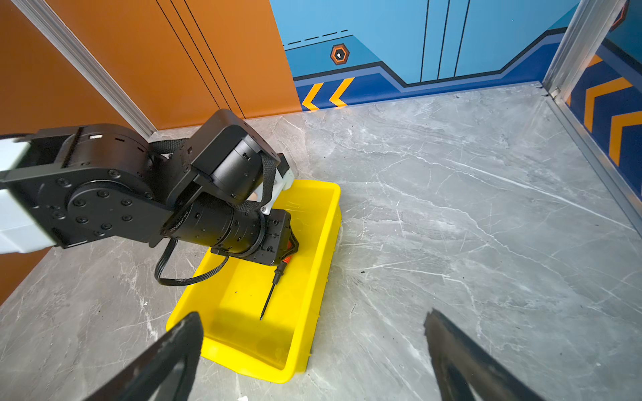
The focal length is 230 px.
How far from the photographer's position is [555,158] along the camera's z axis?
36.2 centimetres

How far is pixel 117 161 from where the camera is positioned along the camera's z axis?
0.15 meters

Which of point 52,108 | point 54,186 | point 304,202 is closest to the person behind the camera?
point 54,186

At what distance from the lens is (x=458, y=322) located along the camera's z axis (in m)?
0.27

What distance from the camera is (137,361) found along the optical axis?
68mm

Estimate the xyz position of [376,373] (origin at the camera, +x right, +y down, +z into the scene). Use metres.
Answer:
(0.074, 0.197, 0.262)

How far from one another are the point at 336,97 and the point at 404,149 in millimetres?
267

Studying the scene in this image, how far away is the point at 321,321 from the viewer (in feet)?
1.01

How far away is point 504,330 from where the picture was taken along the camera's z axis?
256mm

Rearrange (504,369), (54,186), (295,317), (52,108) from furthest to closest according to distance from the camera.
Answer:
1. (52,108)
2. (295,317)
3. (54,186)
4. (504,369)

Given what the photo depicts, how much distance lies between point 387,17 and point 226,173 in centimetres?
49.2

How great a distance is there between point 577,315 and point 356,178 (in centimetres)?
32.4

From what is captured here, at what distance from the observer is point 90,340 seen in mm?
384

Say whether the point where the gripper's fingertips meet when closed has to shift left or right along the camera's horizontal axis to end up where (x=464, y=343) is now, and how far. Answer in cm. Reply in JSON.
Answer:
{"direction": "right", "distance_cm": 5.0}

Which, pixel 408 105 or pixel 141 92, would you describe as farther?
pixel 141 92

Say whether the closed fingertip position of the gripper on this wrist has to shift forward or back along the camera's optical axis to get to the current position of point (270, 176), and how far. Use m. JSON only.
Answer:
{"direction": "forward", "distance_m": 0.114}

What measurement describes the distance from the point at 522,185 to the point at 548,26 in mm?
331

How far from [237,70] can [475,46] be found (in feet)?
1.89

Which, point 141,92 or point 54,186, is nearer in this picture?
point 54,186

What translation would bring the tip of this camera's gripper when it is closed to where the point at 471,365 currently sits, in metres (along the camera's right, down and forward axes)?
(0.048, -0.002, -0.027)

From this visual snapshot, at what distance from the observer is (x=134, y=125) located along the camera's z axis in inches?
32.46

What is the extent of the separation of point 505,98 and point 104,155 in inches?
25.60

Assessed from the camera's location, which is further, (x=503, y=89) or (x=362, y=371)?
(x=503, y=89)

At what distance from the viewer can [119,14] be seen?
58.0 cm

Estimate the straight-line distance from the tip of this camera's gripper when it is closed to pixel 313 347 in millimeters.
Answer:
243

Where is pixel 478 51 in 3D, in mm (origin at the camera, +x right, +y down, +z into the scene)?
(359, -287, 488)

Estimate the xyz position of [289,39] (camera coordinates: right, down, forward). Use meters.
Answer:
(-0.057, -0.348, 0.544)
